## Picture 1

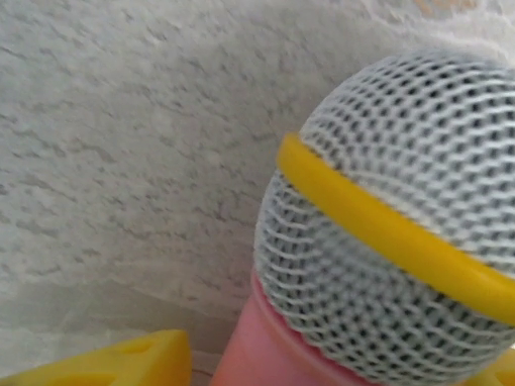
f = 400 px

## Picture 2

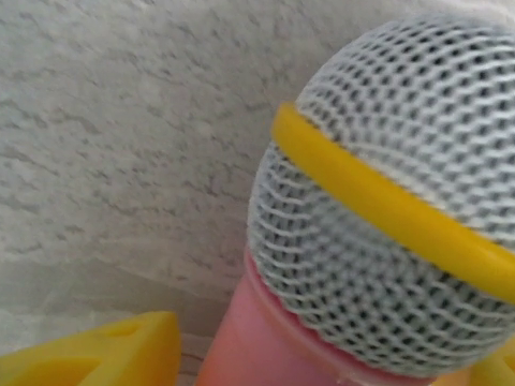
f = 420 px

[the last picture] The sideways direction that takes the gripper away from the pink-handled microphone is left.
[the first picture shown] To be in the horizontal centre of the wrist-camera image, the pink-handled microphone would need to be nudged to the left.
